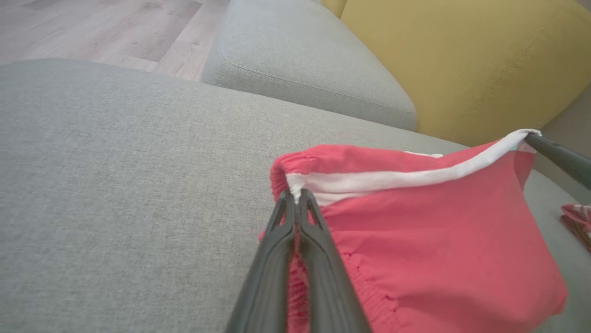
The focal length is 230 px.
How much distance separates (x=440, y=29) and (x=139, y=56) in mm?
1182

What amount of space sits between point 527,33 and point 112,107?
75.1cm

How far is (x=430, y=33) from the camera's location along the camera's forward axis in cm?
66.6

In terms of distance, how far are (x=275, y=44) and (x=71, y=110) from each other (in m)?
0.44

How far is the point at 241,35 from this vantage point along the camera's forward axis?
53.2 centimetres

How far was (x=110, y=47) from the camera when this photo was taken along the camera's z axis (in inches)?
38.13

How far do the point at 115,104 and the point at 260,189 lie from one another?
0.581 ft

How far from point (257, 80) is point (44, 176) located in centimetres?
38.8

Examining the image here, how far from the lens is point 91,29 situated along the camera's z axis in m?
1.02

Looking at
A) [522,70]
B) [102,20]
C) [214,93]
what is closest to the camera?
[214,93]

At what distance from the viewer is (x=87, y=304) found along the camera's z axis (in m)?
0.11

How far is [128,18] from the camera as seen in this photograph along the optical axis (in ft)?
3.97

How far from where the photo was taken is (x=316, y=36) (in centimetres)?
65.9

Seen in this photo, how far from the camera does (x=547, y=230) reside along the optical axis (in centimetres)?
29.0

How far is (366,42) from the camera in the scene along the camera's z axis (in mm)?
988

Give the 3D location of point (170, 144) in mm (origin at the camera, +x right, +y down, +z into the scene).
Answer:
(-113, -29, 202)

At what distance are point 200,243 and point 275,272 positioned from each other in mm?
104

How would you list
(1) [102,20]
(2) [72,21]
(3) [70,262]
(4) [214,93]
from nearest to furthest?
(3) [70,262] < (4) [214,93] < (2) [72,21] < (1) [102,20]

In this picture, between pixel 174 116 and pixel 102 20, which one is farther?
pixel 102 20

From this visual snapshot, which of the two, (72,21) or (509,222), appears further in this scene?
(72,21)

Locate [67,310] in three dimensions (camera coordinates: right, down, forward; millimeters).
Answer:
(-117, 68, 108)

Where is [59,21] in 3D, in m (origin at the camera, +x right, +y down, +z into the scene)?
(-1.114, -0.730, 0.983)

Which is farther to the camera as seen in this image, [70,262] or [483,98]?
[483,98]
